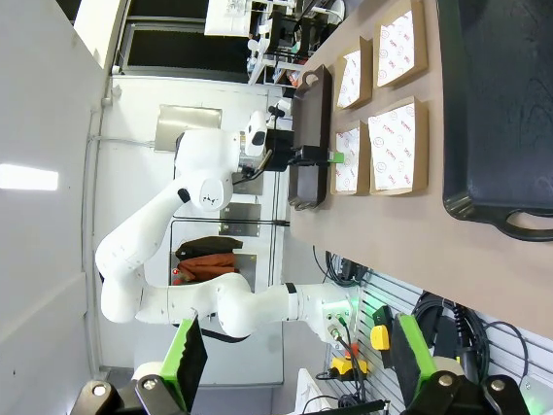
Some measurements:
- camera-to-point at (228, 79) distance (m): 4.4
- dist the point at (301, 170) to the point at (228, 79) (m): 3.8
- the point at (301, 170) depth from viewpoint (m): 1.0
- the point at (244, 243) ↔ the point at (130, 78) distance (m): 2.6
